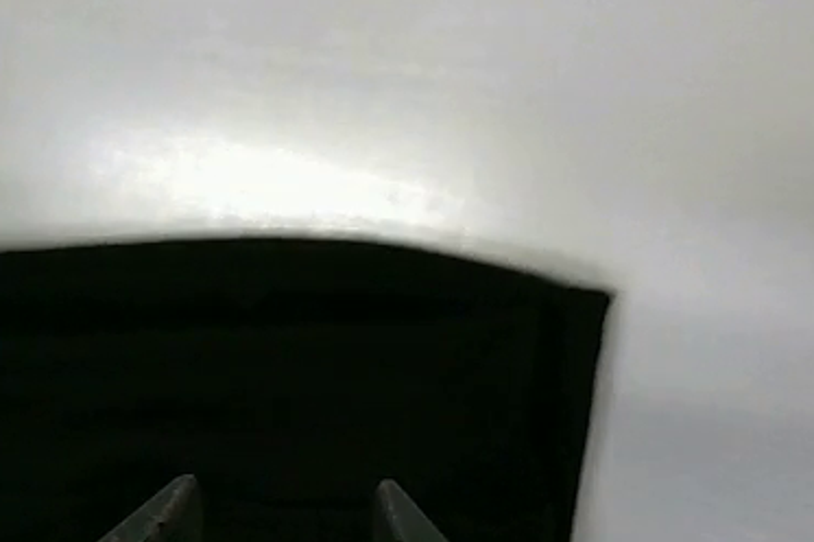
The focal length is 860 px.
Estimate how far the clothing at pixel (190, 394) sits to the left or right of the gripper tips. 4.0 centimeters left
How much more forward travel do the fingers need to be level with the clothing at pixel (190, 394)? approx. 11.4 centimeters
